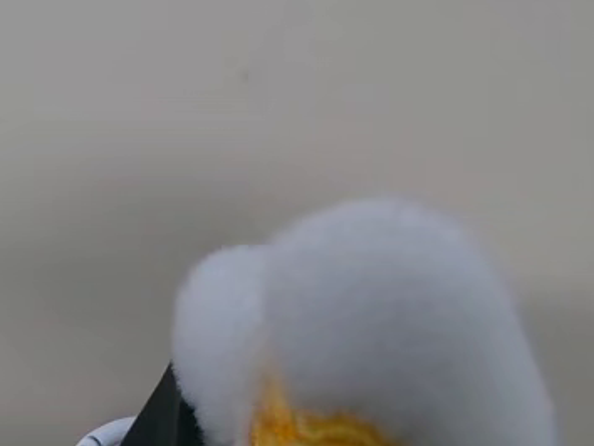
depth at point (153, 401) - 71 mm
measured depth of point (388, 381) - 57 mm
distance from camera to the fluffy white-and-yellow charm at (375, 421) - 57 mm
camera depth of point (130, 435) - 67 mm
